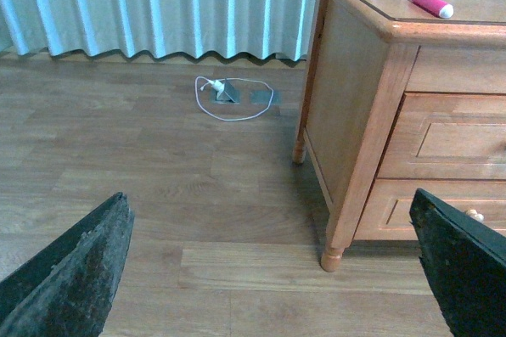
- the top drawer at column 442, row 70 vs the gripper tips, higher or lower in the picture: higher
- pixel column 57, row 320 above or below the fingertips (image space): below
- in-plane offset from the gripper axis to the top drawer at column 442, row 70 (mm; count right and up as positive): 257, -69
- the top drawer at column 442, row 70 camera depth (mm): 426
